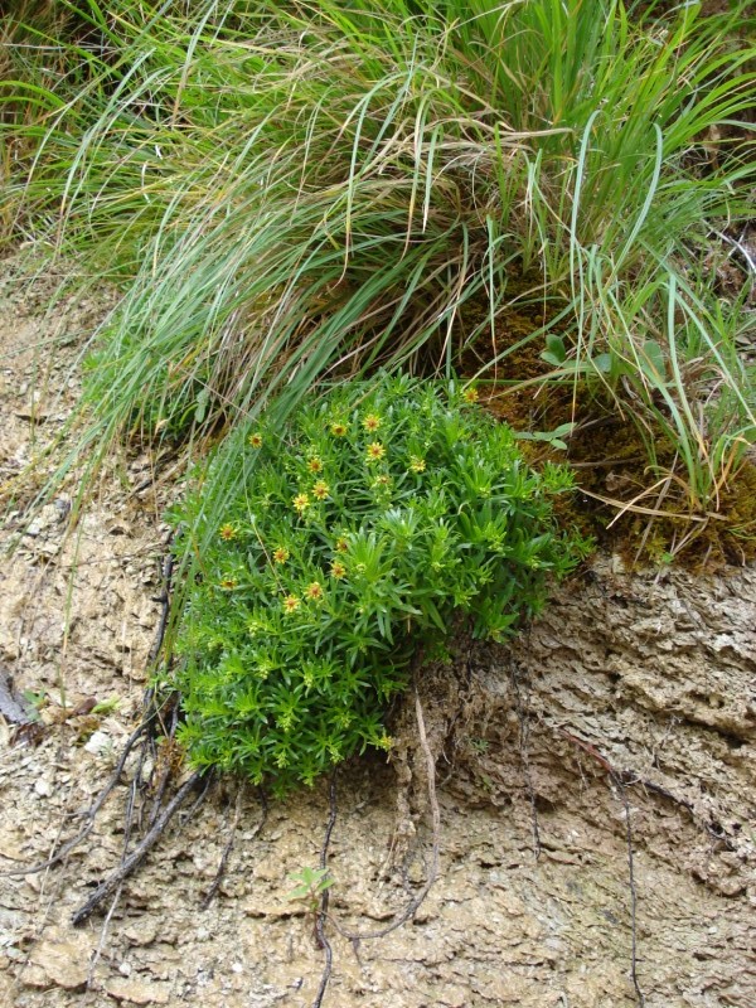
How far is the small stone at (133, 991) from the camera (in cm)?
66.4
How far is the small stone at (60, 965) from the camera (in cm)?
67.0
